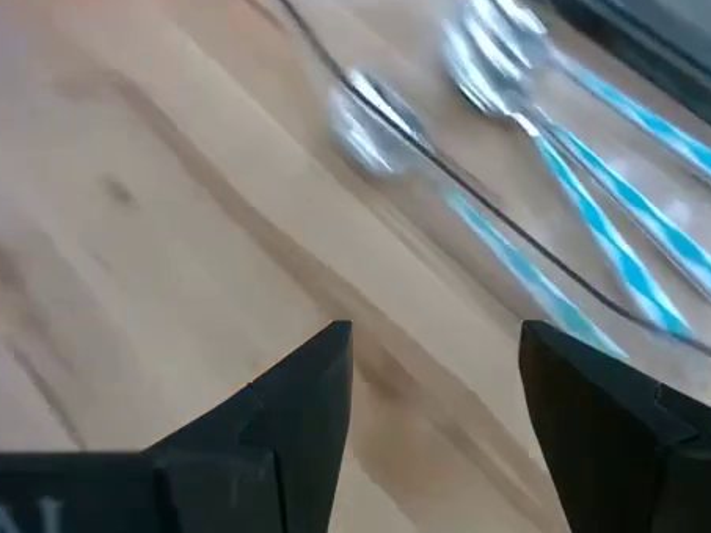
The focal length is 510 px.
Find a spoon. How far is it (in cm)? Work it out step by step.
Location: (485, 72)
Edges: (445, 23), (683, 317)
Apparent span = √((683 − 445)² + (317 − 23)²) = 378 px
Real span ≈ 22.3 cm
Distance = focal length × real span ÷ apparent span = 510 × 22.3 ÷ 378 = 30.1 cm
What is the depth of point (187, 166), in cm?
28.3
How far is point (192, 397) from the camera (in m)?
0.237
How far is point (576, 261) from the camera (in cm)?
26.1
